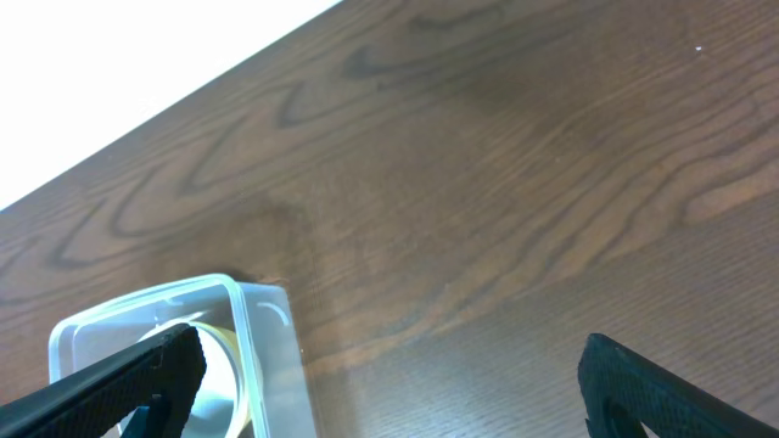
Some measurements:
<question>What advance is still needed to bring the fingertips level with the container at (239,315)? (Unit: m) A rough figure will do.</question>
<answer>0.16</answer>
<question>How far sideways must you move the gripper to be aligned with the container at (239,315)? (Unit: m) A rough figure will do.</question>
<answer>left by 0.11</answer>
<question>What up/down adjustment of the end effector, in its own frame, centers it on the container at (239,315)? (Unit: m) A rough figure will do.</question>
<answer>down by 0.11</answer>
